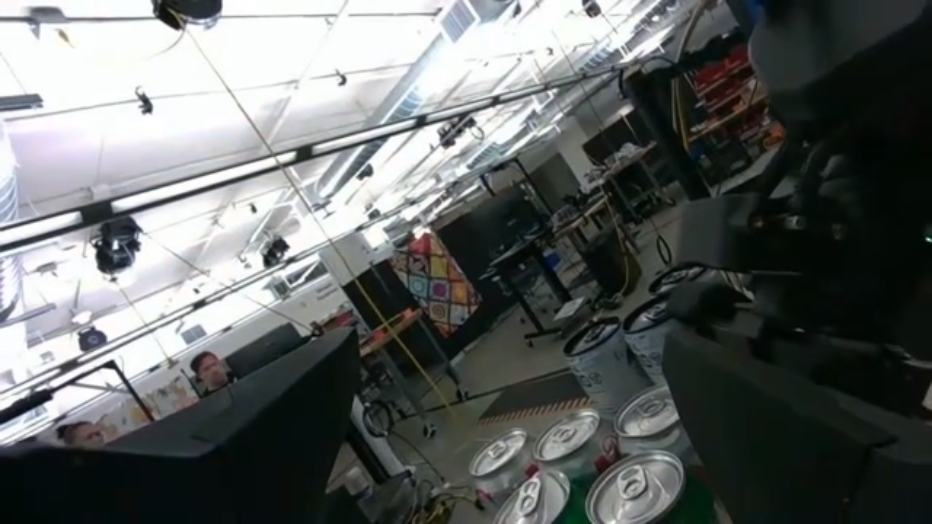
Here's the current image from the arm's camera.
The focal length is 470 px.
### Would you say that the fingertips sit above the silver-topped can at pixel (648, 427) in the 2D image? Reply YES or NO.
YES.

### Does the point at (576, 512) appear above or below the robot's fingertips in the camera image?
The point at (576, 512) appears below the robot's fingertips in the camera image.

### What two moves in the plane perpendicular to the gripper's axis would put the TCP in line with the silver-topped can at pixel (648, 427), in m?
The sideways and vertical offset from the gripper's axis to the silver-topped can at pixel (648, 427) is 0.094 m to the right and 0.128 m down.

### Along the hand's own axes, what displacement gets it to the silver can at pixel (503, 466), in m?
Measured from the fingertips in the gripper's frame, the silver can at pixel (503, 466) lies 0.014 m to the right, 0.202 m down and 0.179 m forward.

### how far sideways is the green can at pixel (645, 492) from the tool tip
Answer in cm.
Roughly 7.3 cm to the right for the green can at pixel (645, 492).

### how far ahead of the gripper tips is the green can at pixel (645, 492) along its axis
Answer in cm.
I'd say 7.6 cm.

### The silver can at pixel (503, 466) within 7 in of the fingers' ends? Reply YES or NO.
NO

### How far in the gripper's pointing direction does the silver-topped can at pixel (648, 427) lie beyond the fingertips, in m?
Looks like 0.131 m.

